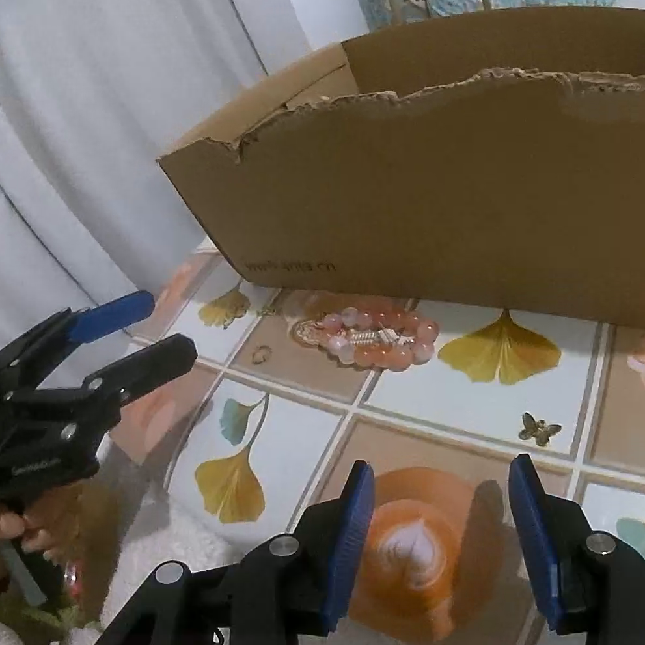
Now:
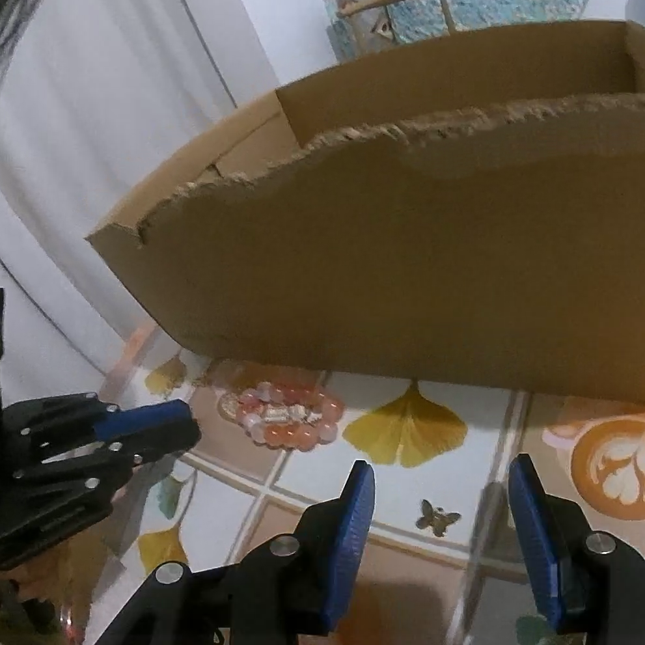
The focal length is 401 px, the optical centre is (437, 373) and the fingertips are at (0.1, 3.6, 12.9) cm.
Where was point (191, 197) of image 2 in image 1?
[318, 109]
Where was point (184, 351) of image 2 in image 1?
[245, 284]
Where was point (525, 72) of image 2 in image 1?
[591, 49]
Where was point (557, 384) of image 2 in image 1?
[637, 321]
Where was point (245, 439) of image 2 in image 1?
[326, 361]
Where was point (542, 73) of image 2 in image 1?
[607, 51]
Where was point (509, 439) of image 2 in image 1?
[599, 364]
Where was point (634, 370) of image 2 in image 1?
out of view
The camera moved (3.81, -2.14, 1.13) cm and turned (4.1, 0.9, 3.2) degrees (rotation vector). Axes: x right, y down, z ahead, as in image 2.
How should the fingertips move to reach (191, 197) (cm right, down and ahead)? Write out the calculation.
In image 1: (318, 109)
Lens distortion: too large to triangulate
Depth: about 10.9 cm
Right of the camera: about -8.5 cm
Down from the camera: about -6.0 cm
From the fingertips = (right, down, depth) - fingertips = (-8.5, -6.0, 10.9) - (0.1, 3.6, 12.9) = (-8.6, -9.6, -2.0) cm
Between the fingers? no
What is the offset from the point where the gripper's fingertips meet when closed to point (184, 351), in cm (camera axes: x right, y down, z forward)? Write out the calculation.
In image 1: (245, 284)
Lens distortion: too large to triangulate
Depth: about 24.7 cm
Right of the camera: about -18.2 cm
Down from the camera: about -1.5 cm
From the fingertips = (right, down, depth) - fingertips = (-18.2, -1.5, 24.7) - (0.1, 3.6, 12.9) = (-18.3, -5.1, 11.8) cm
Between the fingers? no
